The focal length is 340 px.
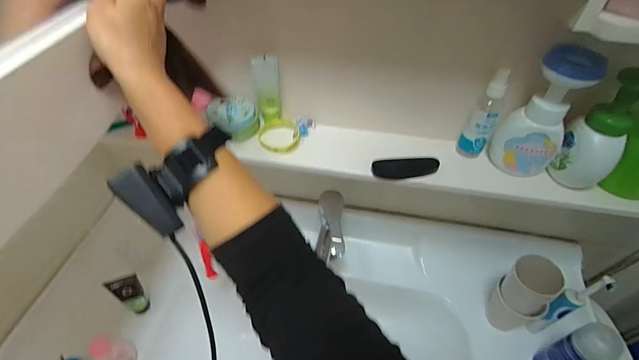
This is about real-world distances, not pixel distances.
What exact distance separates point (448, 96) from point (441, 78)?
31mm

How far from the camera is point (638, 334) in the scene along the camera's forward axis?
2.837 feet

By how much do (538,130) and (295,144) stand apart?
33.1 centimetres

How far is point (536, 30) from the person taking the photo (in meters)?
0.377

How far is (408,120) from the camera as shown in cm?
59.2

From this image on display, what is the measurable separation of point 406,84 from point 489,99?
0.158 m

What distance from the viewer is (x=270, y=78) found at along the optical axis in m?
0.502

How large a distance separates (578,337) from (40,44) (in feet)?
2.313

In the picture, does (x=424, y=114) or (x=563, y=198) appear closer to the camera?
(x=563, y=198)

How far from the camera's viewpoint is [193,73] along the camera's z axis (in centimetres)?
39.2

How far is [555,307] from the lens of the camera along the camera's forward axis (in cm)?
53.2

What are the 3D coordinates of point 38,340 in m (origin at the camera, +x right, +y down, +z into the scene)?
(-0.492, 0.281, 0.593)

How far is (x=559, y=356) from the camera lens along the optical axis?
515mm

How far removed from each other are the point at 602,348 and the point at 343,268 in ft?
1.445

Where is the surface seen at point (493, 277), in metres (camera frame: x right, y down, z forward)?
(0.354, 0.199, 0.690)

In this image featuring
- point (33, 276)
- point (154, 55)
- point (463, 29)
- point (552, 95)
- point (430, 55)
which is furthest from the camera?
point (33, 276)

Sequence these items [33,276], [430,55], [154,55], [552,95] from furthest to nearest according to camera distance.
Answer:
[33,276] → [430,55] → [552,95] → [154,55]

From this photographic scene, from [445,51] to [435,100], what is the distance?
7.3 centimetres

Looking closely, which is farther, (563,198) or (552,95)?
(563,198)

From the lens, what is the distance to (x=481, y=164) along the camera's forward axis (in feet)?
1.648

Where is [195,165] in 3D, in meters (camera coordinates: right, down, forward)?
(-0.106, -0.013, 0.289)

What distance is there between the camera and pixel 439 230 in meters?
0.730

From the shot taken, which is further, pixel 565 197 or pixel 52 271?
pixel 52 271
